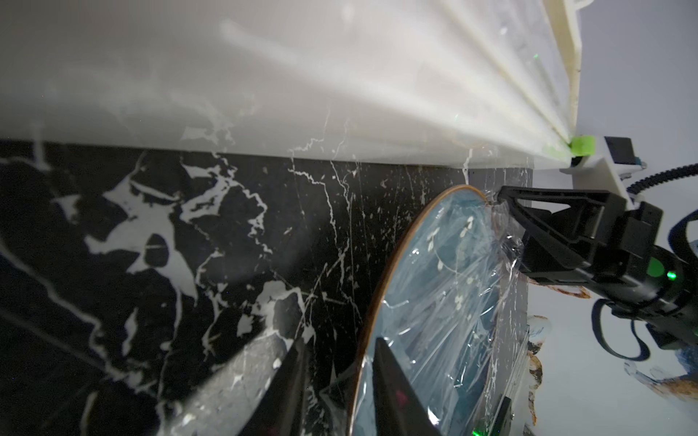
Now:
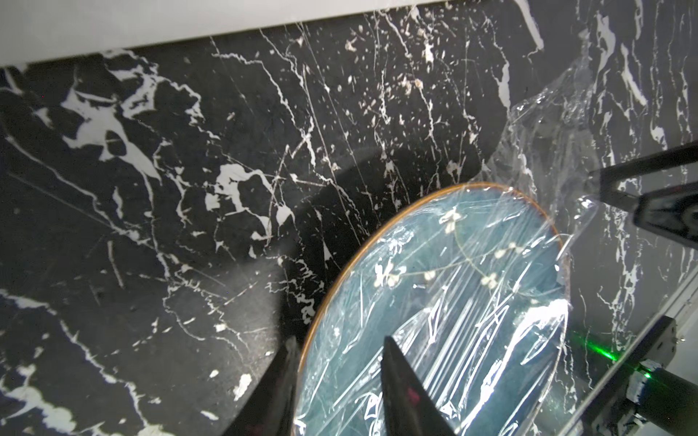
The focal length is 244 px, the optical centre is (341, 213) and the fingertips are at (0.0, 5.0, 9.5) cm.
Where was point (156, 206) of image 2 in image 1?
[179, 334]
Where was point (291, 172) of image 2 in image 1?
[323, 290]
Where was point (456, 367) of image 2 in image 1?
out of view
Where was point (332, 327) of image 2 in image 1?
out of view
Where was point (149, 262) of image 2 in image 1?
[141, 419]
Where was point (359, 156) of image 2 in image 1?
[373, 276]
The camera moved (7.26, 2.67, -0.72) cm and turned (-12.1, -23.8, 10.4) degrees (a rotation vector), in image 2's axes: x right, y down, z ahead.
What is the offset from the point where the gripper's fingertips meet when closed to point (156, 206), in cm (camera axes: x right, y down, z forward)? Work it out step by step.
In image 1: (179, 334)
Lens distortion: small
With the camera's turn undone = (179, 334) rotated by (12.1, 23.8, -10.4) degrees = (320, 276)
Parallax in x = 320 - 156 = 164 px
Pixels from centre = 320 - 341 = -21 px
Depth = (focal length * move right - pixels from centre * move ahead) / parallax = (244 * 7.26 - (-21) * (-0.72)) / 164 = (1771.44 - 15.12) / 164 = 1756.32 / 164 = 10.7 cm
Right of the camera = (x - centre x) * depth / focal length = (156 - 341) * 10.7 / 244 = -8.1 cm
Down from the camera = (y - centre y) * depth / focal length = (206 - 213) * 10.7 / 244 = -0.3 cm
From the fingertips = (right, down, depth) - fingertips = (-8.1, -0.3, 10.7) - (0.0, 5.0, 9.5) = (-8.1, -5.3, 1.2) cm
Would closing now pinch that exact spot? no
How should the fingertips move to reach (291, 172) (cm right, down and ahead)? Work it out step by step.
In image 1: (323, 290)
Lens distortion: small
With the camera's turn undone = (323, 290) rotated by (12.1, 23.8, -10.4) degrees = (436, 231)
Parallax in x = 436 - 291 = 145 px
Pixels from centre = 436 - 341 = 95 px
Depth = (focal length * move right - pixels from centre * move ahead) / parallax = (244 * 7.26 - 95 * (-0.72)) / 145 = (1771.44 - (-68.4)) / 145 = 1839.84 / 145 = 12.7 cm
Right of the camera = (x - centre x) * depth / focal length = (291 - 341) * 12.7 / 244 = -2.6 cm
Down from the camera = (y - centre y) * depth / focal length = (172 - 213) * 12.7 / 244 = -2.1 cm
From the fingertips = (right, down, depth) - fingertips = (-2.6, -2.1, 12.7) - (0.0, 5.0, 9.5) = (-2.6, -7.1, 3.2) cm
Would closing now pinch that exact spot? no
